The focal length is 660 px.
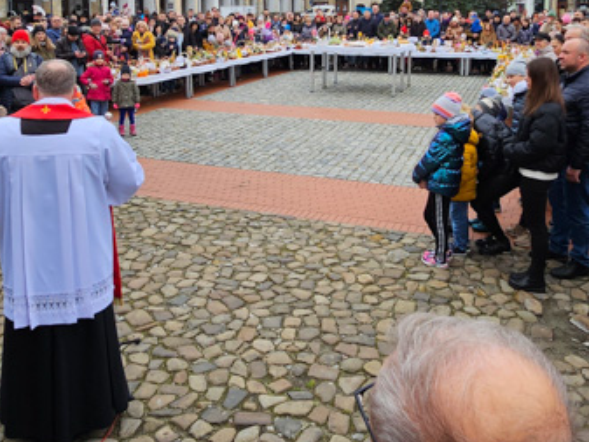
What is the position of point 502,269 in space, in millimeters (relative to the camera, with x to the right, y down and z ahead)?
(1792, 398, 5800)

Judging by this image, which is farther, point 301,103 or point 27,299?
point 301,103

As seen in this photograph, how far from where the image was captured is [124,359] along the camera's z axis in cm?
441

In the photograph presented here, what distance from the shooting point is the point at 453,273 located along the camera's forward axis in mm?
5723

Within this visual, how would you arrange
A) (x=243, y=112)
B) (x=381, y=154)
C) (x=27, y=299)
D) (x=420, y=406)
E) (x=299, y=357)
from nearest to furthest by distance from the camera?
(x=420, y=406)
(x=27, y=299)
(x=299, y=357)
(x=381, y=154)
(x=243, y=112)

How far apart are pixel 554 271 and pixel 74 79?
420cm

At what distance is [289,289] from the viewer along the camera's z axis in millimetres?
5409

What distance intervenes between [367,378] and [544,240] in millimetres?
1982

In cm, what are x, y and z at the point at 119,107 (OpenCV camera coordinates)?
(-302, -199, 1118)

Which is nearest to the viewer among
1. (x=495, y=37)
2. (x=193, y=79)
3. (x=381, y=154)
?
(x=381, y=154)

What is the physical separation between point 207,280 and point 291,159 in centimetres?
428

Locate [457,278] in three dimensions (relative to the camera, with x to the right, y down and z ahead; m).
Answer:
(1.35, 0.46, 5.61)

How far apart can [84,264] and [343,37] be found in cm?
1741

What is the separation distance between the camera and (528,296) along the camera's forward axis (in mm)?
5304

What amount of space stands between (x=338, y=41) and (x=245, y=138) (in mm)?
8170

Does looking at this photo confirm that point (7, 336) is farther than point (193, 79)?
No

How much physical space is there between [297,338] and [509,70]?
3.60 meters

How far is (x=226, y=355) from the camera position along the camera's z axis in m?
4.45

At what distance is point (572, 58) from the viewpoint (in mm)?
5326

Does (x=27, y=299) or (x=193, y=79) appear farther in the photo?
(x=193, y=79)

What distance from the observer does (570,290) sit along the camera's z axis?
213 inches

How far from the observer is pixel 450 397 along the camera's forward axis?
108cm

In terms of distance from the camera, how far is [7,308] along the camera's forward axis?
132 inches
